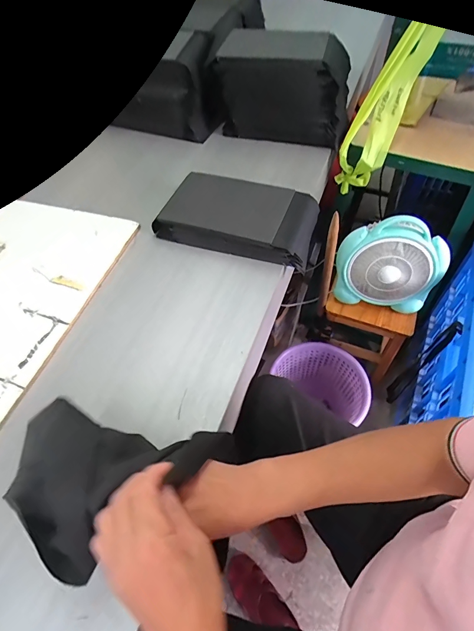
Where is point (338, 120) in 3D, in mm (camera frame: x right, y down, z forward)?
(221, -423, 763)

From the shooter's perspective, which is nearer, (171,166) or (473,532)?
(473,532)

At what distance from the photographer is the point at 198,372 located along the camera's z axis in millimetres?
512

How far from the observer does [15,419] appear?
0.48 m

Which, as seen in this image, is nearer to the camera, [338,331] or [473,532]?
[473,532]

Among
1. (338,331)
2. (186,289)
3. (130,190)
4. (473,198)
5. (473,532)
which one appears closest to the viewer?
(473,532)

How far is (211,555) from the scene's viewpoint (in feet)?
0.91

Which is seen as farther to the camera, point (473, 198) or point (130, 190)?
point (130, 190)

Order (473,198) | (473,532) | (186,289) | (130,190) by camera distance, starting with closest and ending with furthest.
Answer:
(473,532), (186,289), (473,198), (130,190)

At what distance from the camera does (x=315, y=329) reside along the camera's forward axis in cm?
103.0

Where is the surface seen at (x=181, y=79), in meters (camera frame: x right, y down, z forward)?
(-0.117, -0.504, 0.748)

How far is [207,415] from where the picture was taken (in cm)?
46.5

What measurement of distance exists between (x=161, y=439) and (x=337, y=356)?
69.4 cm

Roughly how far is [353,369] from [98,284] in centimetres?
71.8

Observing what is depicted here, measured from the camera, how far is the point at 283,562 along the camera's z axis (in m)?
0.96

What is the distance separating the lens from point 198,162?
84.8cm

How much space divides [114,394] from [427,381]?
79.6 cm

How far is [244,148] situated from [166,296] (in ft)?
1.46

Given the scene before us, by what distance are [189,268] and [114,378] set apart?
23.5 cm

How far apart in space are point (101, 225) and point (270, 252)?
338 millimetres

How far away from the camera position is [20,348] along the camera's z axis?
534 mm

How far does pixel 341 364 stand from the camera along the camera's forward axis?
1023mm

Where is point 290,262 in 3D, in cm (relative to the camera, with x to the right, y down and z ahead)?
(9.3, -9.3, 61.0)
